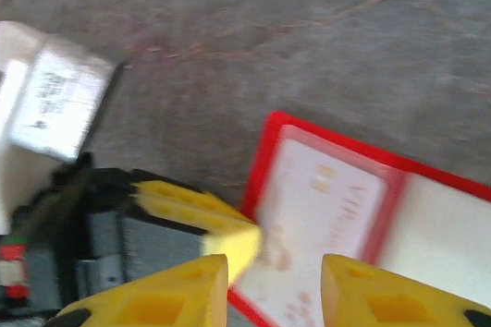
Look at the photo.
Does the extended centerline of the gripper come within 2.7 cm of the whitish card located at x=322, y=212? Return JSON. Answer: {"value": false}
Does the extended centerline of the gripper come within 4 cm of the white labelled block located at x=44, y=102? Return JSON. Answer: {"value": false}
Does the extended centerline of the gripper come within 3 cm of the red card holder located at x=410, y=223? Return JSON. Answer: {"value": false}
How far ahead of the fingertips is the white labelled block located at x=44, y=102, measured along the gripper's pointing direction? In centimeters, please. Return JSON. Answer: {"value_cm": 4.6}
